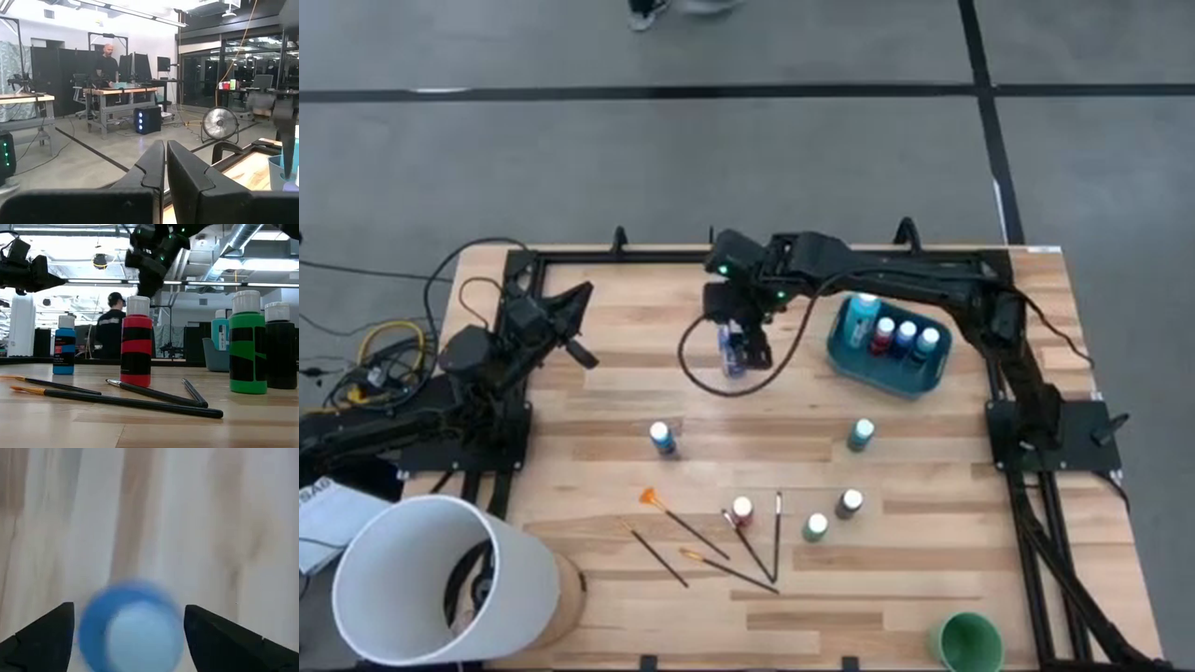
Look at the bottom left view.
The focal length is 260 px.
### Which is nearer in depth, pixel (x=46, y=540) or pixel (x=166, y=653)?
pixel (x=166, y=653)

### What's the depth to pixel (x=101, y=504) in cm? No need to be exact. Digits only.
27

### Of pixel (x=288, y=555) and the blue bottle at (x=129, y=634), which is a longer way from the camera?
pixel (x=288, y=555)

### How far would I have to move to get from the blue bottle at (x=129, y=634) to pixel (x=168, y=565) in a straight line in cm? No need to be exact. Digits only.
18

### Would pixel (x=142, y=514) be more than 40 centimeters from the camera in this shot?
No

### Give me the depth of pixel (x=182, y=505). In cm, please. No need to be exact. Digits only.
28

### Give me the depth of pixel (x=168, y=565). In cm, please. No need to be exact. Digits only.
27

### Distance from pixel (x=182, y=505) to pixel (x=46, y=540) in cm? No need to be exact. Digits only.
14

